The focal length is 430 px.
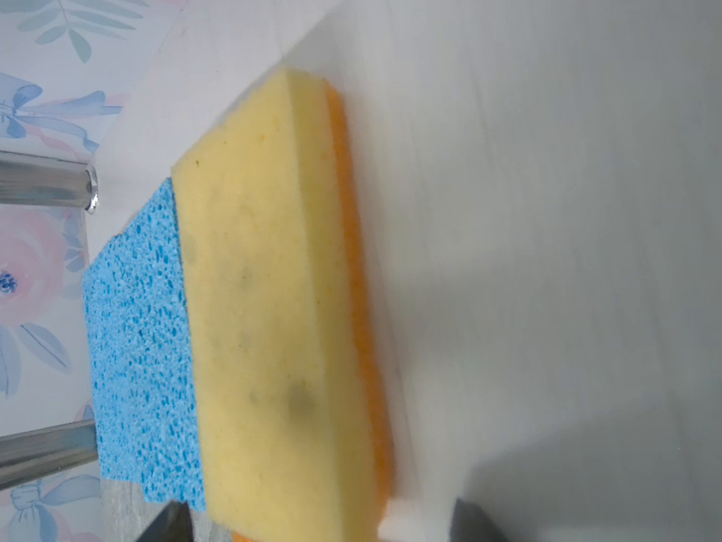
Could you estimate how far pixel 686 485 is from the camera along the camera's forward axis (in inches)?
2.89

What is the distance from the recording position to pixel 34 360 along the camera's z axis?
529 millimetres

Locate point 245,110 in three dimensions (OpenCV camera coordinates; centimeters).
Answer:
(-3.3, -4.2, 12.0)

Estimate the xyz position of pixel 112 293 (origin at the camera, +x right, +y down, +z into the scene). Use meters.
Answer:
(-0.135, 0.011, 0.220)

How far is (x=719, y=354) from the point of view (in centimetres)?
7.1

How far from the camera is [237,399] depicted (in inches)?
4.97

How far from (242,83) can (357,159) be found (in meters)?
0.07

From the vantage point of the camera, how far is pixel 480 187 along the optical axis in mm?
96

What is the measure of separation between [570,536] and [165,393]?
0.15 metres

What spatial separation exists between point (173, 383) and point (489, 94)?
14.8cm

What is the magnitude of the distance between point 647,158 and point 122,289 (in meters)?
0.21

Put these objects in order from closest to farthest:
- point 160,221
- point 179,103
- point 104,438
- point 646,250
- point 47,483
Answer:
point 646,250 < point 160,221 < point 179,103 < point 104,438 < point 47,483

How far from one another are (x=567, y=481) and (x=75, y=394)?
25.73 inches

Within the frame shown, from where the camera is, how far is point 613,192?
80 mm

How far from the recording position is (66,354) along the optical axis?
1.836 ft

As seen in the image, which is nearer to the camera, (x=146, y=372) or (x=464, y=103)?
(x=464, y=103)

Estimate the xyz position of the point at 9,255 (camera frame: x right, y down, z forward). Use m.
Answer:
(-0.466, -0.020, 0.529)

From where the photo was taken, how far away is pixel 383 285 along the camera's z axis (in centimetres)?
11.6

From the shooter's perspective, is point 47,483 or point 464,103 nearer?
point 464,103

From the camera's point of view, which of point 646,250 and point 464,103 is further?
point 464,103

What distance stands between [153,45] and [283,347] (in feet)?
1.21

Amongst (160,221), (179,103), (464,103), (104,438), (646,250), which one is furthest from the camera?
(104,438)

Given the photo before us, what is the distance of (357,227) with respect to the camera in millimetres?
121
